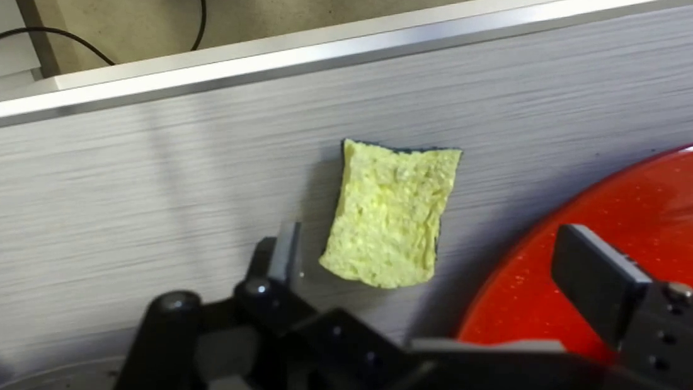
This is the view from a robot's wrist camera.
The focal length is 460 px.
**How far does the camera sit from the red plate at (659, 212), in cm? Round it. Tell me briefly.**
23 cm or so.

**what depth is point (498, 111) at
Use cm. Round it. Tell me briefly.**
About 21 cm.

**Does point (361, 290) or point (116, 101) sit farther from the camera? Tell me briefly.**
Point (361, 290) is the more distant one.

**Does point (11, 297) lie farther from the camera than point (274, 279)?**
Yes.

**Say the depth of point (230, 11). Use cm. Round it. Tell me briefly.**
About 114 cm from the camera.

